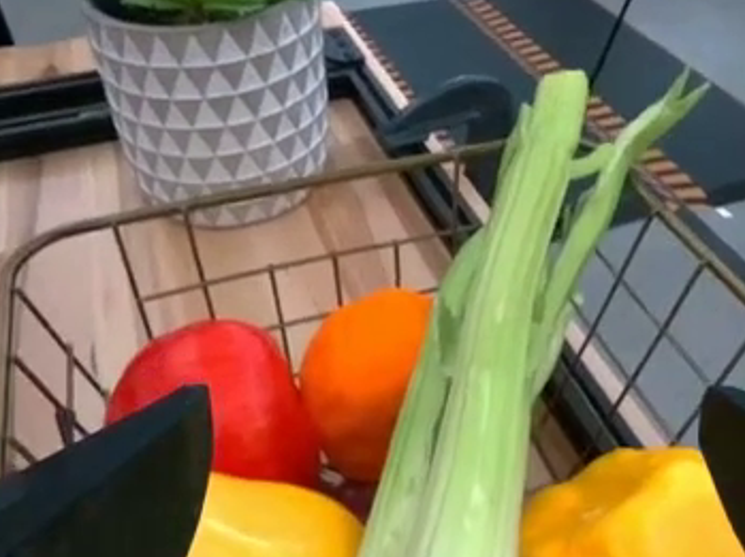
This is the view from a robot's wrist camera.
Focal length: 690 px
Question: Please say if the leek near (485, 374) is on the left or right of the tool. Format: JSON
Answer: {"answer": "right"}

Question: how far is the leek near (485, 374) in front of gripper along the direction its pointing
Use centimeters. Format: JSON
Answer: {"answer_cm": 7.1}

